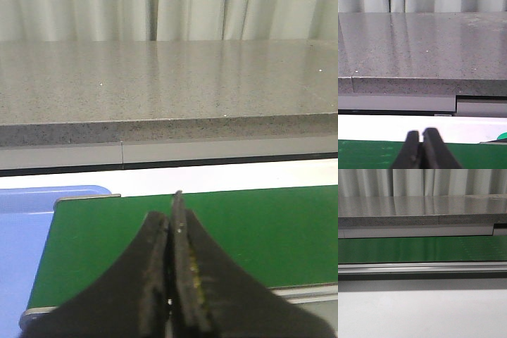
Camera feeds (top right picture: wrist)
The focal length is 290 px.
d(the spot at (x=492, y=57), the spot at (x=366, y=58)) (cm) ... 30.2
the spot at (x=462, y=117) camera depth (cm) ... 63.4
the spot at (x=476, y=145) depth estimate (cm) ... 44.3
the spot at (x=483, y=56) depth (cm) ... 70.0
